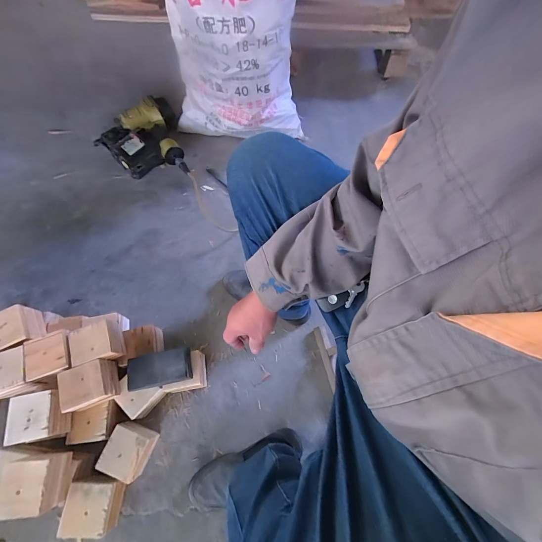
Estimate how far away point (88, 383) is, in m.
0.610
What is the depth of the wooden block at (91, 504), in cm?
63.0
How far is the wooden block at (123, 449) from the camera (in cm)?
66.6
